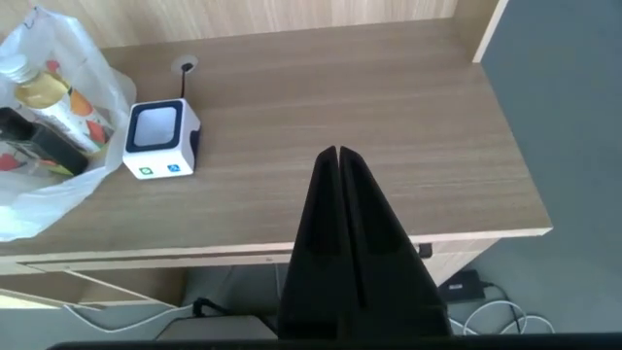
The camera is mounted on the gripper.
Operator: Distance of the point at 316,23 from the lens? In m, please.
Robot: Its depth is about 0.673 m.
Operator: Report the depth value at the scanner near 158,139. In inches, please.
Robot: Estimated at 19.2 in.
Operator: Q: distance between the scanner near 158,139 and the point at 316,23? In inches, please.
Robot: That's roughly 16.0 in.
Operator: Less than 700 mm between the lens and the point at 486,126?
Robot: Yep
